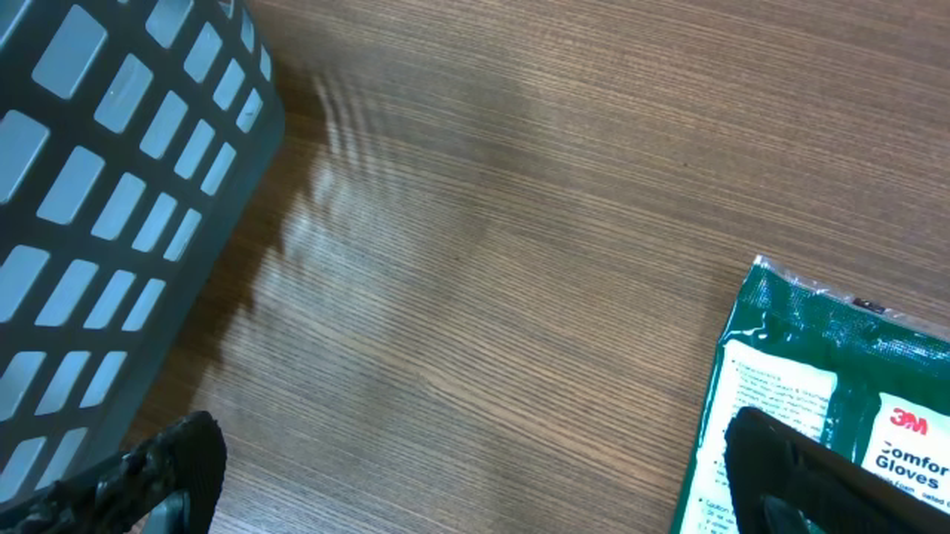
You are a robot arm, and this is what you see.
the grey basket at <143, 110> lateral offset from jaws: 12.6 cm to the left
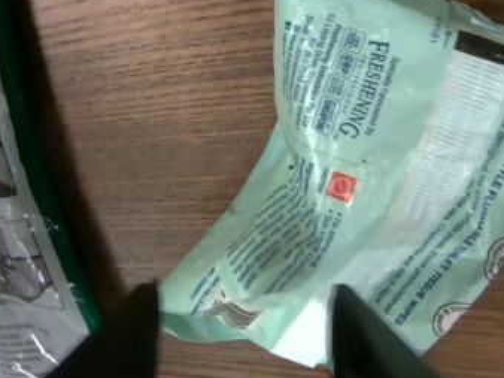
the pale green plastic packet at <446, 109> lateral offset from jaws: 3.9 cm to the right
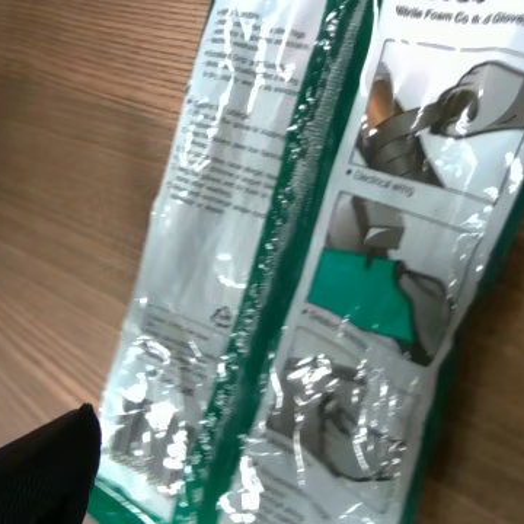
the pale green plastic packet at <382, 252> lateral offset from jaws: 1.6 cm to the right
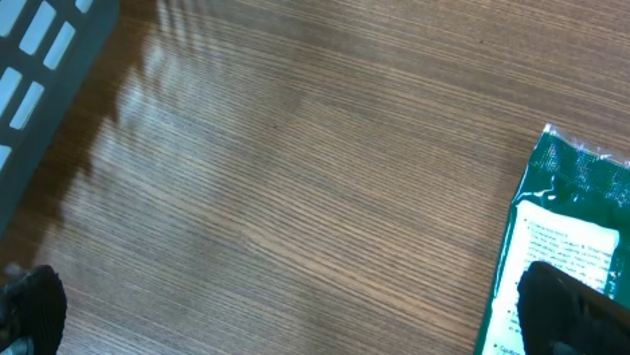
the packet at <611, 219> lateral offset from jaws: 17.3 cm to the right
